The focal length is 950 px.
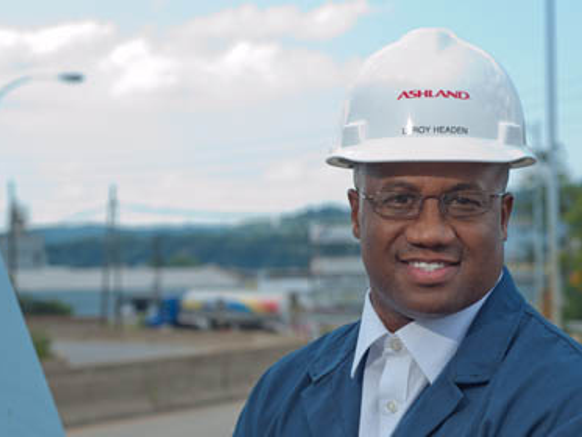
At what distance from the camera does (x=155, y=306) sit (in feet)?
228

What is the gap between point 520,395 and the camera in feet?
5.91

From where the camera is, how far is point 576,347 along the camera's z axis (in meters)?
1.92

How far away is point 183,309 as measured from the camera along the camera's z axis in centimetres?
6157

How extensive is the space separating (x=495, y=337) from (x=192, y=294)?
200 feet

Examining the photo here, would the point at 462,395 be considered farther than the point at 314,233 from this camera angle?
No

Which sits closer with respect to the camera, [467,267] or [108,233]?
[467,267]

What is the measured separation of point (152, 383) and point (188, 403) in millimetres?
968

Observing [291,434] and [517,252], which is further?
[517,252]

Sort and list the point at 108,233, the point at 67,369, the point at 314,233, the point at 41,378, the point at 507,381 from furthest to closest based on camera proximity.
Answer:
the point at 314,233 > the point at 108,233 > the point at 67,369 > the point at 41,378 > the point at 507,381

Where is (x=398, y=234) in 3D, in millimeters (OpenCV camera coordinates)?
(236, 36, 2081)

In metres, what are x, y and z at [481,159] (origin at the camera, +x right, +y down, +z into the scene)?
(0.41, -0.13, 2.04)

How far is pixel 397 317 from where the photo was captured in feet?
7.06

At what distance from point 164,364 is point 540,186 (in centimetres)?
3001

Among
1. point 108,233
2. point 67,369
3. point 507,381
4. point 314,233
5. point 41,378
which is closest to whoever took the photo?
point 507,381

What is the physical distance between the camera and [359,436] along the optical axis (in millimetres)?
2071

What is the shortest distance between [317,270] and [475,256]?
220 feet

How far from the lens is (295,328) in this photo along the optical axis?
180ft

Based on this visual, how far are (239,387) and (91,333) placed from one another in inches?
1167

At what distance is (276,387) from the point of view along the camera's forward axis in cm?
239

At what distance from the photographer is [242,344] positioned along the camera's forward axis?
39314 mm

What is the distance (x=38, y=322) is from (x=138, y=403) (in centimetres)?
3849

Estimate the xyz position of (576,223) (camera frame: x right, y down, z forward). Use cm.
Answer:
(1315, 25, 4325)
